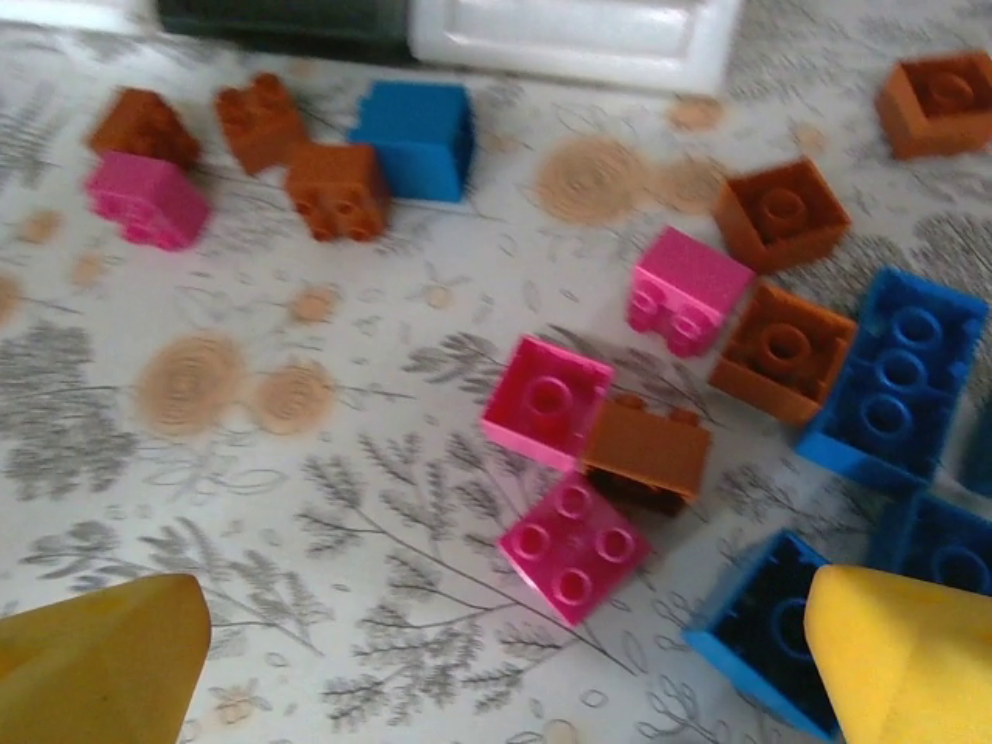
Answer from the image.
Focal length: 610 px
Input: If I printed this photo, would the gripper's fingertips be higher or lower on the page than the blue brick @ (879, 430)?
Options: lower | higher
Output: lower
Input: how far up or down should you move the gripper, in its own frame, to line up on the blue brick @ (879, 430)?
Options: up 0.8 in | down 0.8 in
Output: down 0.8 in
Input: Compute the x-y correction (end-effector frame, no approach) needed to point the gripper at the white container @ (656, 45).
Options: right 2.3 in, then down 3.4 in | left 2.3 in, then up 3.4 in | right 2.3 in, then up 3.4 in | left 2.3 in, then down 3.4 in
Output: right 2.3 in, then up 3.4 in
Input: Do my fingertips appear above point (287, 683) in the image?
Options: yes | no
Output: yes
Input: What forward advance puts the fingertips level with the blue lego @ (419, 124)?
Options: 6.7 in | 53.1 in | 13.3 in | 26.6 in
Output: 6.7 in
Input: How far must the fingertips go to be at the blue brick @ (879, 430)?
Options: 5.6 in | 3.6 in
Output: 5.6 in
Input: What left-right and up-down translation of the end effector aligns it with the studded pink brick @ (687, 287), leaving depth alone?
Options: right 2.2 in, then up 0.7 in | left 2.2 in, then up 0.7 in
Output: right 2.2 in, then up 0.7 in
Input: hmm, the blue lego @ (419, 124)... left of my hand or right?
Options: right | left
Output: left
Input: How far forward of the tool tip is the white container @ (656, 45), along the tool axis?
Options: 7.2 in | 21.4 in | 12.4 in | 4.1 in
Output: 7.2 in
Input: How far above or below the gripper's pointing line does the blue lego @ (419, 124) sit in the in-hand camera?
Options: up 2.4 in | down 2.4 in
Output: up 2.4 in
